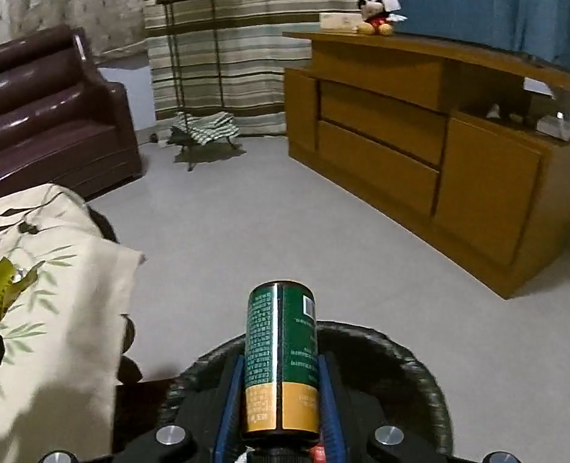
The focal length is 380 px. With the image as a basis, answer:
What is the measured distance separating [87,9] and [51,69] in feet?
1.521

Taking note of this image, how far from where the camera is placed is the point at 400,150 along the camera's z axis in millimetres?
1258

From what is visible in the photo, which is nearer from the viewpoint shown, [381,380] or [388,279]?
[381,380]

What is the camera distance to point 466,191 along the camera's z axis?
41.19 inches

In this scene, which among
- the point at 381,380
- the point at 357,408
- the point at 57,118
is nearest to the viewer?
the point at 357,408

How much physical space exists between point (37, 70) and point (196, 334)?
6.331ft

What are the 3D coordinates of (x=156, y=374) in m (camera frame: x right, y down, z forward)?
(-0.335, 0.363, 0.888)

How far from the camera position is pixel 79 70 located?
192.1 cm

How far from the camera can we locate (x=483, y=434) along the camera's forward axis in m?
0.670

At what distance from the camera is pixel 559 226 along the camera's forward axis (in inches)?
40.66

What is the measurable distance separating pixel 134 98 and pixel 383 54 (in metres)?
1.793

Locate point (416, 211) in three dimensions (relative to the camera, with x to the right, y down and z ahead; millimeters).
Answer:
(465, -76, 1284)

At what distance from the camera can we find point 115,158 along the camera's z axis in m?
1.793

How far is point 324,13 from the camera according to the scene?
1.436m

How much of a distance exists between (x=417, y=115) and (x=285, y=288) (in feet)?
3.817

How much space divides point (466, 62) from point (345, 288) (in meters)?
0.753

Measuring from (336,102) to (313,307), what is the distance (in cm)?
149.0

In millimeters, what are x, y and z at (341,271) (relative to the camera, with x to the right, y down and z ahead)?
(181, 127, 1195)

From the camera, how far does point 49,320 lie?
0.738ft

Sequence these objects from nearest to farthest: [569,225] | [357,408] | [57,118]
[357,408] < [569,225] < [57,118]

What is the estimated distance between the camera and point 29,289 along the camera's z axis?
0.254 metres

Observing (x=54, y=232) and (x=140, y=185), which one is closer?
(x=54, y=232)
